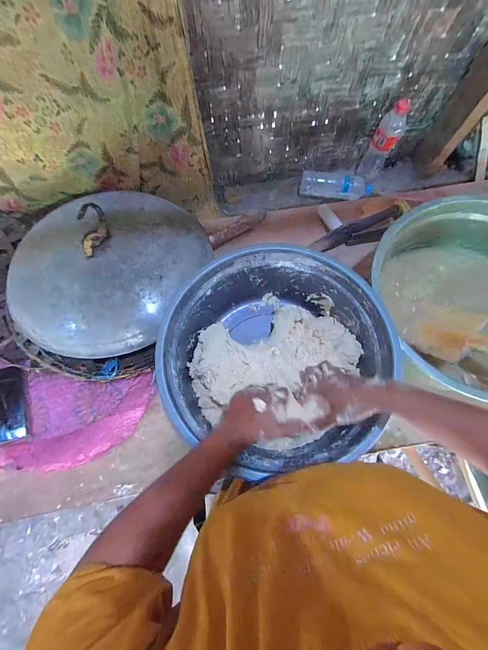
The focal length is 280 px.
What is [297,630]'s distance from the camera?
7.20 inches

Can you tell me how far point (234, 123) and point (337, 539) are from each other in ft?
2.924

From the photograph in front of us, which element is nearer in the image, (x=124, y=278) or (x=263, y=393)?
(x=263, y=393)

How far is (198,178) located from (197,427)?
0.626 metres

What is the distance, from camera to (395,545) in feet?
0.729

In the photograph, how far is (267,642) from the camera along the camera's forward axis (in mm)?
175

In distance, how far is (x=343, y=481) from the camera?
0.306 m

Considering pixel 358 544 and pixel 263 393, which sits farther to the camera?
pixel 263 393

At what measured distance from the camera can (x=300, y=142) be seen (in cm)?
84.0

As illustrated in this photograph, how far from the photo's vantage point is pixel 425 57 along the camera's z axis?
2.215ft

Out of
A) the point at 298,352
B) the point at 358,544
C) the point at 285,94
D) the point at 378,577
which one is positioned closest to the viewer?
the point at 378,577

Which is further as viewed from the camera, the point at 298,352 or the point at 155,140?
the point at 155,140

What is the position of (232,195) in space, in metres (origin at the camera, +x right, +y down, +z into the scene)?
(-0.036, -0.410, 0.888)

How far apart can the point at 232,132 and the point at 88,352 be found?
2.244ft

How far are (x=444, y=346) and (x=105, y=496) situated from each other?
2.440 feet

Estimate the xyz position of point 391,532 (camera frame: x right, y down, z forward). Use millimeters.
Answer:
(122, 172, 232)

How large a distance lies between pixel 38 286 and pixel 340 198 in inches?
33.13

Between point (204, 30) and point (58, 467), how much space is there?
92.0 cm

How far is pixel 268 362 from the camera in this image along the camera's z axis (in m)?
0.524

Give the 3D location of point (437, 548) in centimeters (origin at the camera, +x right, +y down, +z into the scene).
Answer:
(14.3, 16.5, 20.8)

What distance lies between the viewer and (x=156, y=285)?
1.861ft

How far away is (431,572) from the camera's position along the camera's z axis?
7.73 inches

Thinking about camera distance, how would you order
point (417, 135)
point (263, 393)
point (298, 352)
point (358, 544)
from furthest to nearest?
point (417, 135)
point (298, 352)
point (263, 393)
point (358, 544)
